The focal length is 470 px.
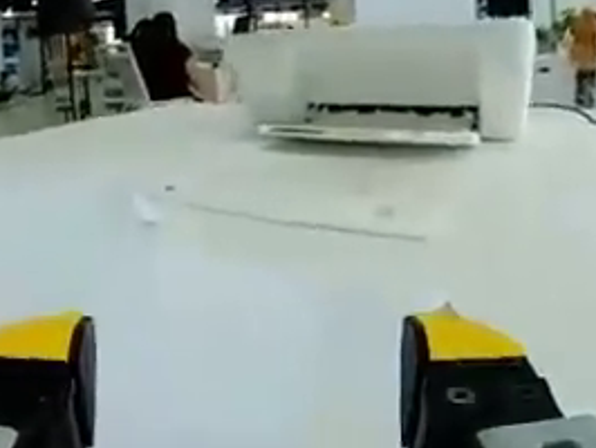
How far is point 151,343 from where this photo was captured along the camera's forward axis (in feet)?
0.66

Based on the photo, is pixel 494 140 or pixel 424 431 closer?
pixel 424 431

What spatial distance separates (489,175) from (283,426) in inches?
13.12

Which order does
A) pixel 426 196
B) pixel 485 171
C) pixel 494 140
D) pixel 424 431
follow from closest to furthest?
1. pixel 424 431
2. pixel 426 196
3. pixel 485 171
4. pixel 494 140

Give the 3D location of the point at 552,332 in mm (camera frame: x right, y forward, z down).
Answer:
(112, 187, 54)

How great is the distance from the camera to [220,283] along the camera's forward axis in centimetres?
25.7

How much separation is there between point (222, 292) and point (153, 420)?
0.323 feet

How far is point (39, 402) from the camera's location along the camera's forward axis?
7.2 cm

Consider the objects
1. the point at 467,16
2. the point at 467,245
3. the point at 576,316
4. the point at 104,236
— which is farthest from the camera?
the point at 467,16

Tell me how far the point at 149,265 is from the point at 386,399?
0.17 metres

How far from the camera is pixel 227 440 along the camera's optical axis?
148mm

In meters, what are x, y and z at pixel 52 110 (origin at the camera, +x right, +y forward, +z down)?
(-2.564, 4.365, -1.094)

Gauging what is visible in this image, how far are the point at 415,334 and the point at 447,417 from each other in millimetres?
29

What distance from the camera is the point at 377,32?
0.54 meters

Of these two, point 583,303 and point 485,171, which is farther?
point 485,171

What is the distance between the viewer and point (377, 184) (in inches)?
16.32

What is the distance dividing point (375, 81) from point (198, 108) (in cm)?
48.4

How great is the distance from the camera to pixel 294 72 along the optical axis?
0.63m

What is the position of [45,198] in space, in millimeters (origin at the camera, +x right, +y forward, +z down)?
(-233, 397, -15)

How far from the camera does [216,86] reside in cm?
335.1

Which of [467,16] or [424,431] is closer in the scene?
[424,431]

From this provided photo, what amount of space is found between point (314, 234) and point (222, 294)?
95 millimetres

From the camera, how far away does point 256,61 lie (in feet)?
2.08
